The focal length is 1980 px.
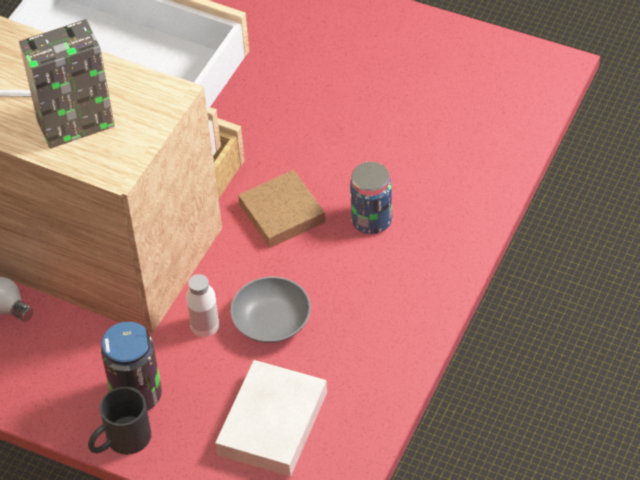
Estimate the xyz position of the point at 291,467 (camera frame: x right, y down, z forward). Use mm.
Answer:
(-41, 329, 2860)

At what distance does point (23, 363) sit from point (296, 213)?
0.490m

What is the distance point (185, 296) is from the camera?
3.080m

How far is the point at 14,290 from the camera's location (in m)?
3.042

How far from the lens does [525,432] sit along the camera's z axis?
3614 millimetres

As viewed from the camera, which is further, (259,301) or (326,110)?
(326,110)

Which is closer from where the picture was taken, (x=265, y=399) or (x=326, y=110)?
(x=265, y=399)

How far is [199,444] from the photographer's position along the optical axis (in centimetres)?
291.1

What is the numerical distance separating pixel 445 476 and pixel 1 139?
1141 millimetres

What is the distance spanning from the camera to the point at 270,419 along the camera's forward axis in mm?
2892

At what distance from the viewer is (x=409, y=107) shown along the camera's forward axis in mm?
3303

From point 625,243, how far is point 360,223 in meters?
0.923

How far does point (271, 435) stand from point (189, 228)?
0.364m

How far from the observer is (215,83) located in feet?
9.860

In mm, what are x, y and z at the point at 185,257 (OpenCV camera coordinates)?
(-208, 27, 3058)

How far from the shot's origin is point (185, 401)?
2959 millimetres

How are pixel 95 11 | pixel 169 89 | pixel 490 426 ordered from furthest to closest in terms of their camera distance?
pixel 490 426 > pixel 95 11 > pixel 169 89
